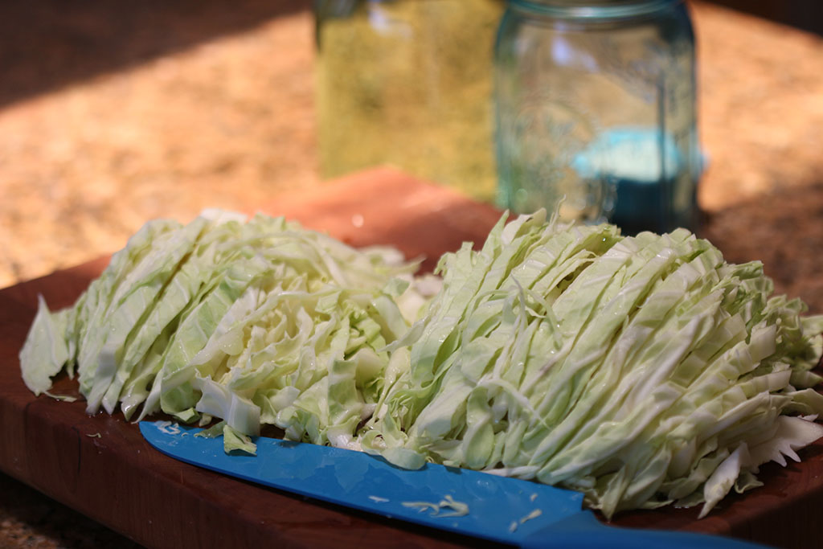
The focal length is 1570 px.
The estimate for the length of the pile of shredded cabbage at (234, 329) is 6.1 inches.
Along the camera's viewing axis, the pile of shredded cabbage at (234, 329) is 24.0 inches out.
